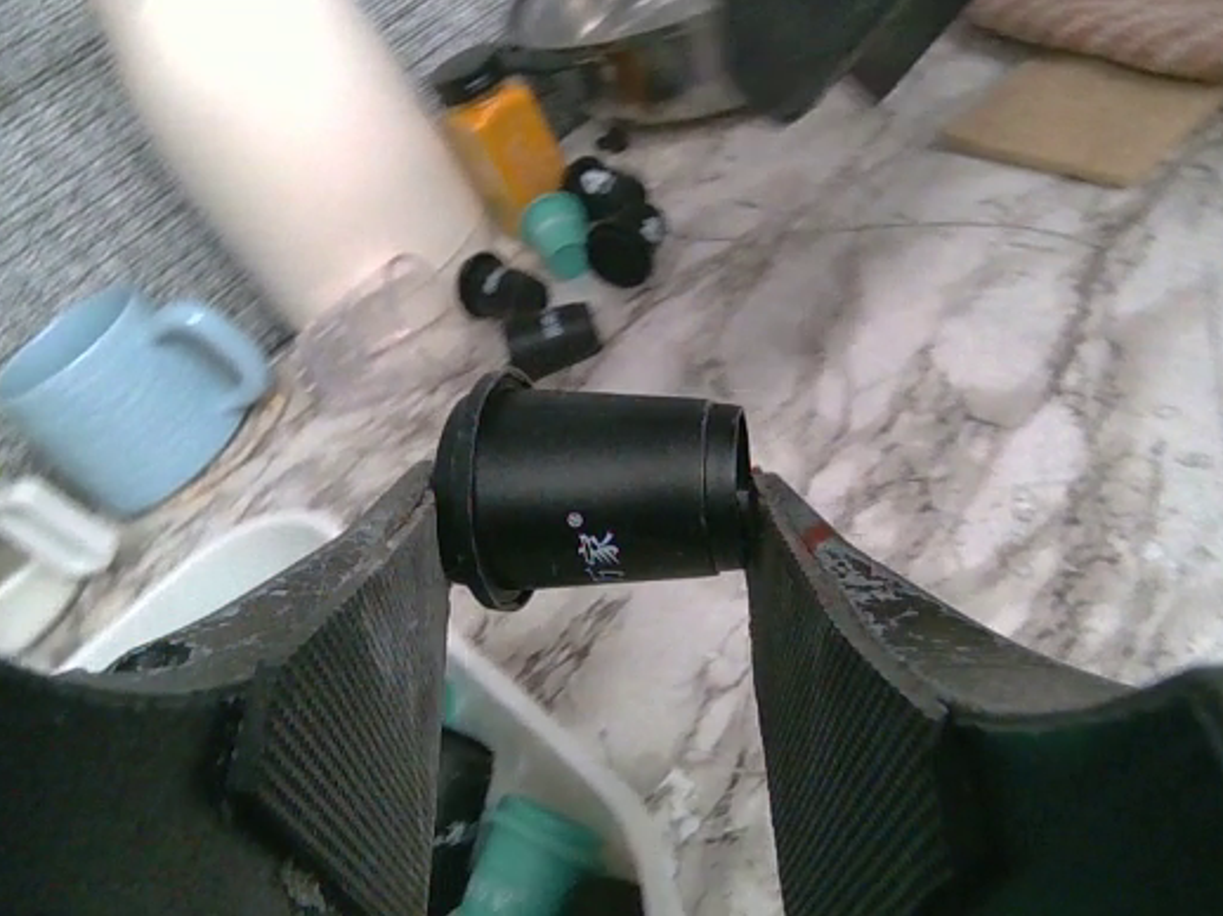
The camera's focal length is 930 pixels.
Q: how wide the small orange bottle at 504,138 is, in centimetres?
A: 5.2
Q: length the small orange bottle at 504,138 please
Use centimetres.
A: 8.6
